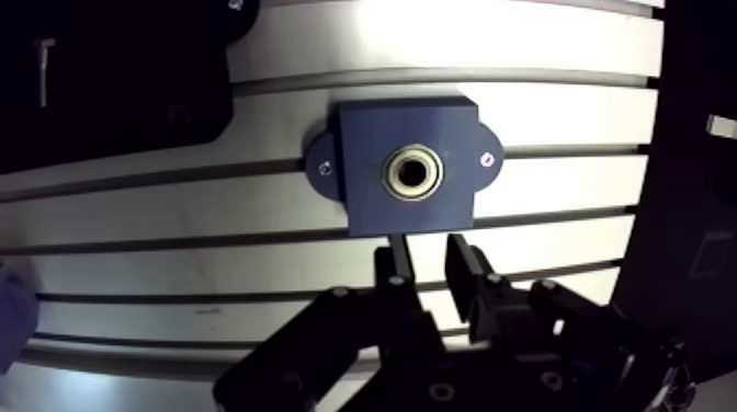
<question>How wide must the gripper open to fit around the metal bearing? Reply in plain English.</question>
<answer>Close to 3.2 cm.</answer>
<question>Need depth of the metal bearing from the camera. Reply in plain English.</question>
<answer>The depth is 23.1 cm.</answer>
